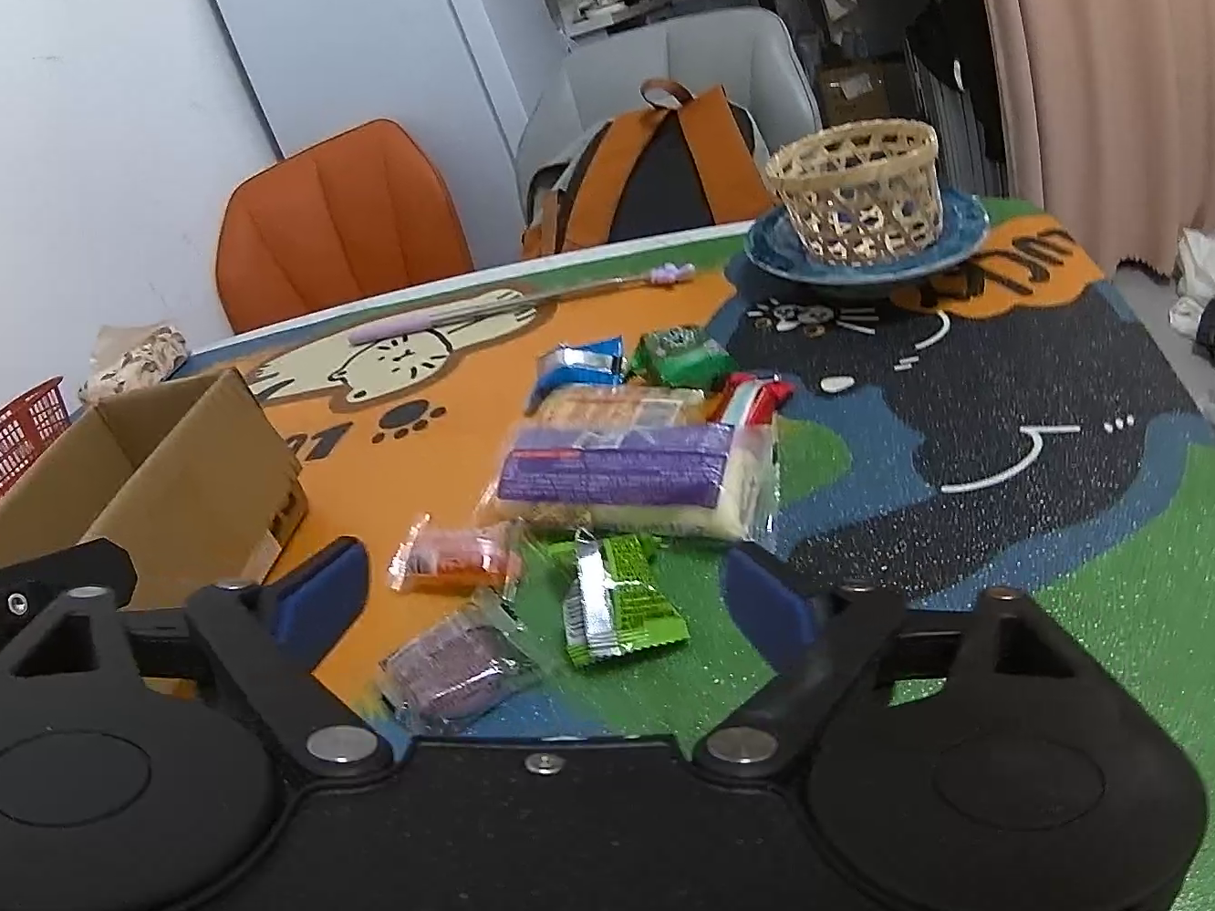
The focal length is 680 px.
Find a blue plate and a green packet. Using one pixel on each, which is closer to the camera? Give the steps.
Blue plate: pixel (775, 245), depth ~ 41.8 cm
Green packet: pixel (684, 357), depth ~ 33.9 cm
Compare the depths: 33.9 < 41.8
Closer: green packet
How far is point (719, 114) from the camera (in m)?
0.762
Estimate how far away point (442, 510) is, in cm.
35.1
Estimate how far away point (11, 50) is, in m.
0.759
